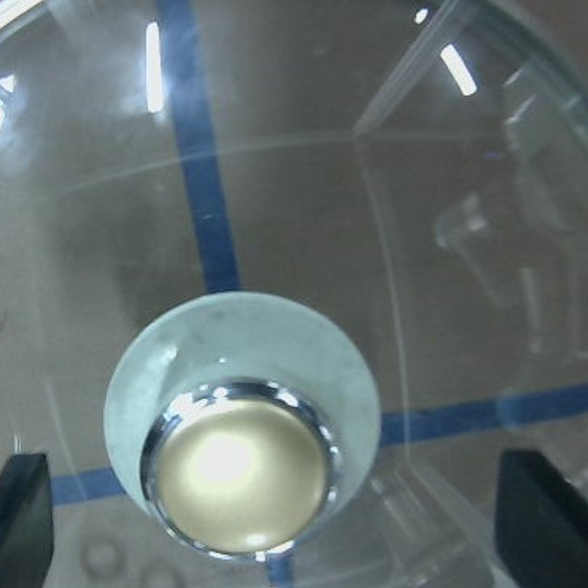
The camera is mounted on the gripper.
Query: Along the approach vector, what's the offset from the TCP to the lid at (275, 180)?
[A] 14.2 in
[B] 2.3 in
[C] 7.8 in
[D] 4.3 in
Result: B
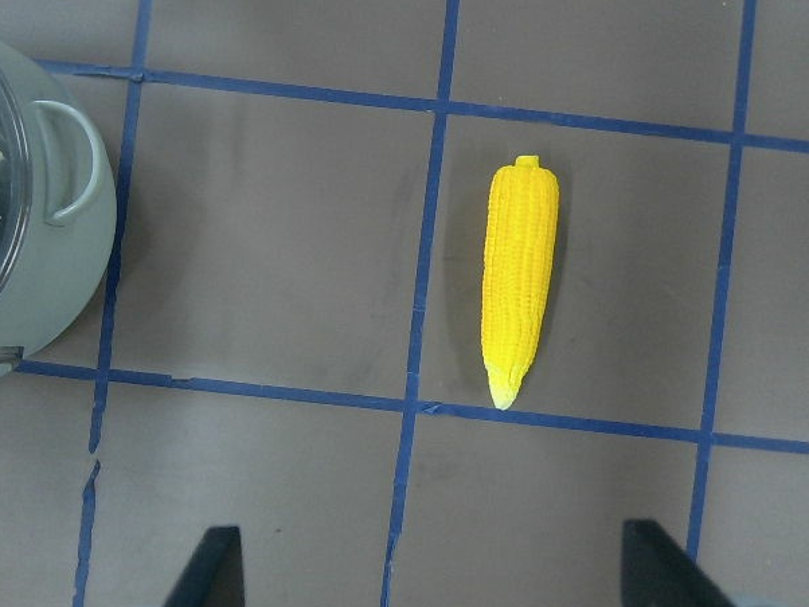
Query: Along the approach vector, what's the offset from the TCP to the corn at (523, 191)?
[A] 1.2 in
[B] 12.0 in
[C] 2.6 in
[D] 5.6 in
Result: B
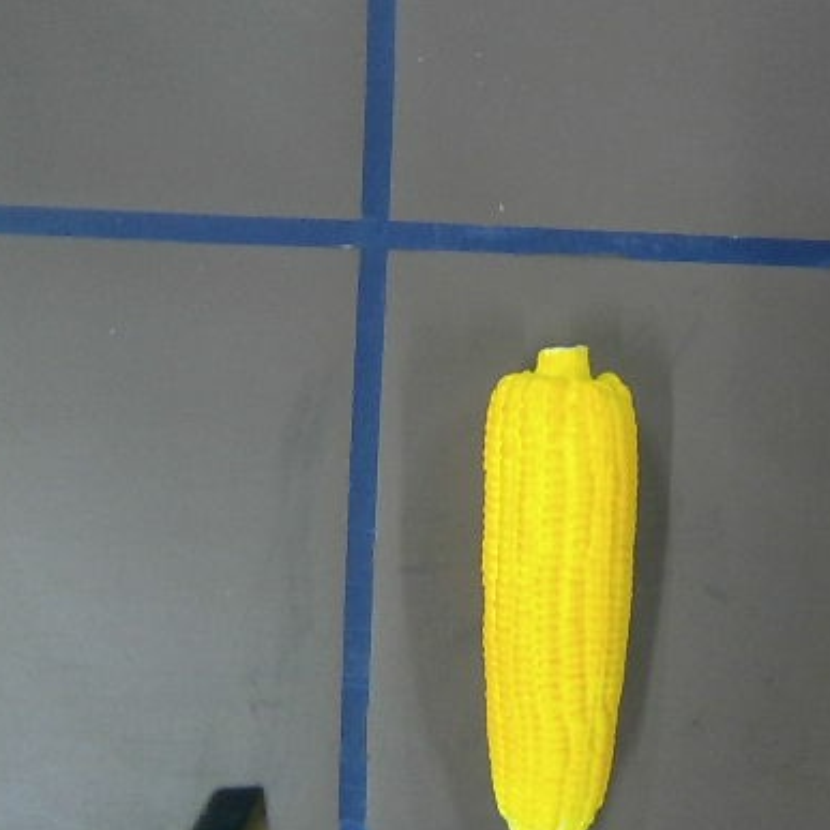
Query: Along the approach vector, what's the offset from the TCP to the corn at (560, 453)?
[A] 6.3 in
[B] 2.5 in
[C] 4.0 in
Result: A
